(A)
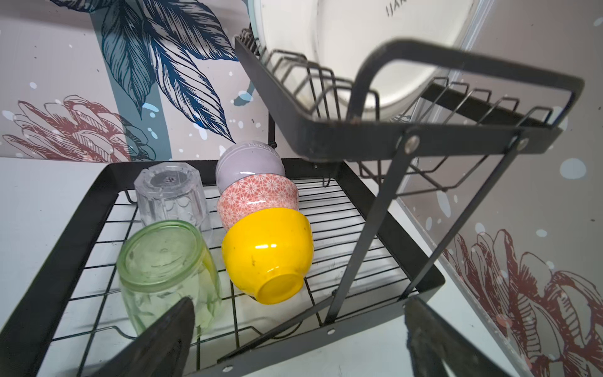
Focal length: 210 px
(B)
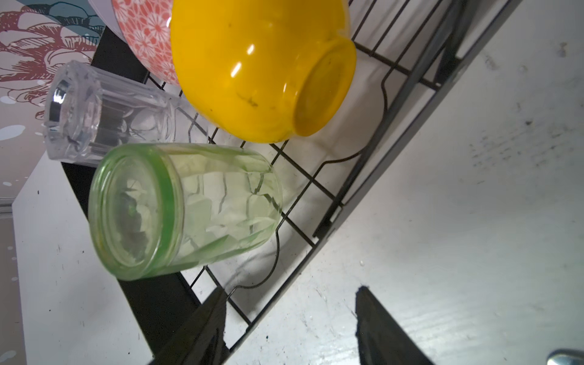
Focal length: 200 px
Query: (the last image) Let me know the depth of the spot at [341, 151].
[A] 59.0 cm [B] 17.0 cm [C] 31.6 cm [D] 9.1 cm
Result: B
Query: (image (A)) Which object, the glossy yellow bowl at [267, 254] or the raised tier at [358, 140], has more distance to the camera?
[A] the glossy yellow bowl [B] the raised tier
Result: A
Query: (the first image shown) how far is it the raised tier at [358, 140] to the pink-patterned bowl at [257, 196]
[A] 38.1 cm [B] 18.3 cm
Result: B
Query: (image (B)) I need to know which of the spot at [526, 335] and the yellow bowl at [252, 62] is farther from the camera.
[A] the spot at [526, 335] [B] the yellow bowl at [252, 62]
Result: A
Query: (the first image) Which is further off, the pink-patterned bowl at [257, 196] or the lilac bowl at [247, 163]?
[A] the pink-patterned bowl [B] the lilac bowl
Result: B
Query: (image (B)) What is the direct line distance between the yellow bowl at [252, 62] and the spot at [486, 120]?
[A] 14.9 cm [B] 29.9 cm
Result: A
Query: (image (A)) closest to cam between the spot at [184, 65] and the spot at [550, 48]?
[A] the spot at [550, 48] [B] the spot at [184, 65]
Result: A
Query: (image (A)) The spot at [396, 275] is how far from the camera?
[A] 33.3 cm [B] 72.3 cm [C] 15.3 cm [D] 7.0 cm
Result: A
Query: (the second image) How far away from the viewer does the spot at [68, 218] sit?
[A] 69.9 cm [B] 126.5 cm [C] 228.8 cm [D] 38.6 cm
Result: D
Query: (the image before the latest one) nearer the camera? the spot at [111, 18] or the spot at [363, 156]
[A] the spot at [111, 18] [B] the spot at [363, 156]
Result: B
